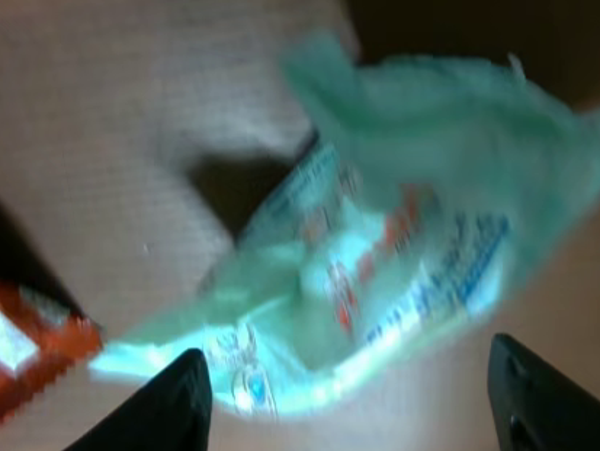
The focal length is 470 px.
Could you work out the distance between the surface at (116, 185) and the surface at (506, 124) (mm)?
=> 105mm
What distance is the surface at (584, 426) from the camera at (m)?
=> 0.059m
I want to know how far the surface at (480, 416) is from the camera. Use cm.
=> 18.2cm
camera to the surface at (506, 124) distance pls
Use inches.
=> 3.3in
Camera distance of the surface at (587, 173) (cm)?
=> 8.3cm
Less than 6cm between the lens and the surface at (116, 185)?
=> no
